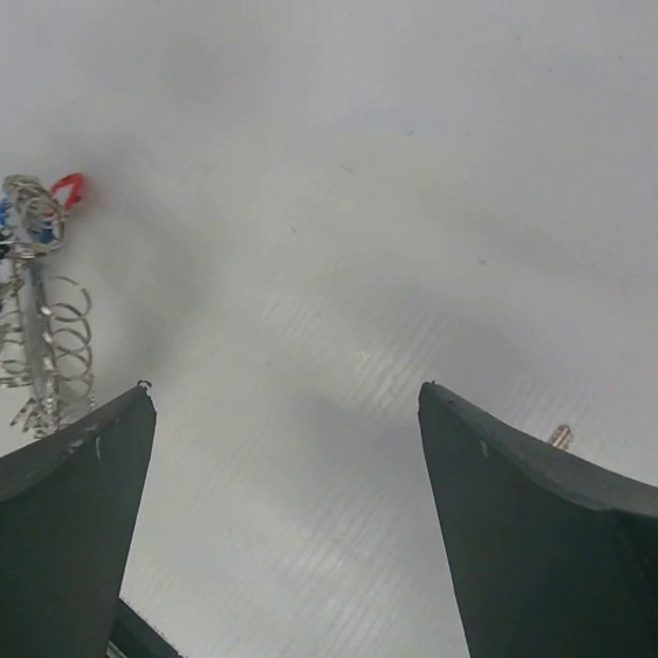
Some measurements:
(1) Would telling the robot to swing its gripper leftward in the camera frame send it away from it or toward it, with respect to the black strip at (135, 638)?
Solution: toward it
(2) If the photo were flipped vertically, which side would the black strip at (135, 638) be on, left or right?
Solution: left
